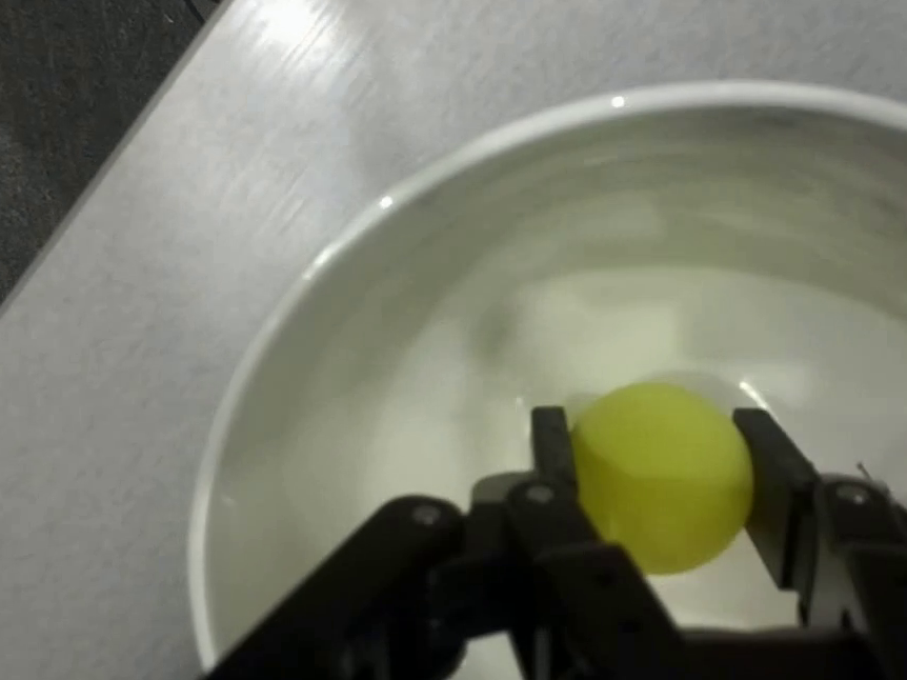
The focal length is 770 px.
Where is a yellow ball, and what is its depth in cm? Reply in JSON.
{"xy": [661, 448], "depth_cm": 15.3}
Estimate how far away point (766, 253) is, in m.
0.159
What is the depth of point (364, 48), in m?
0.183
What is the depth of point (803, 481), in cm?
13.4
